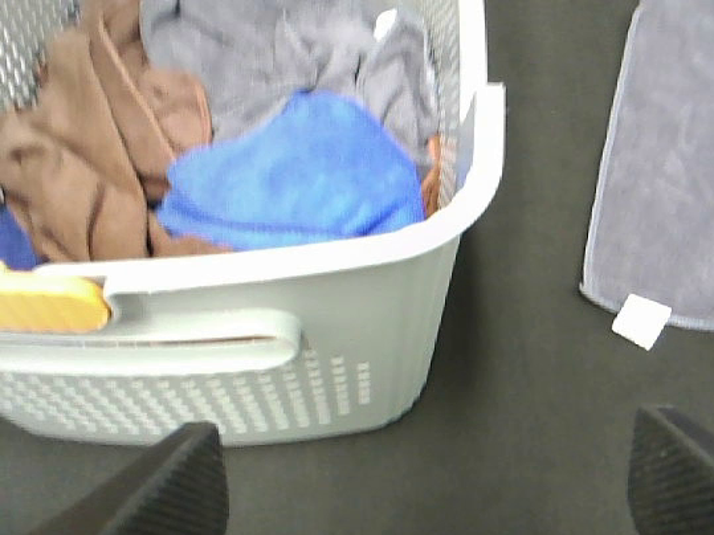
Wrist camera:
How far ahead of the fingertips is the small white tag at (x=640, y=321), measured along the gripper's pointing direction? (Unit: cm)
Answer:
27.1 centimetres.
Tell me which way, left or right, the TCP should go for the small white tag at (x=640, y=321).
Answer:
Right.
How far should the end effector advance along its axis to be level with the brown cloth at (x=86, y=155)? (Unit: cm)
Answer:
27.1 centimetres.
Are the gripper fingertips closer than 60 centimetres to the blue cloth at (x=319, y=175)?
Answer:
Yes.
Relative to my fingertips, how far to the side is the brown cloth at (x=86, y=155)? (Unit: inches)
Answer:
7.2 inches left.
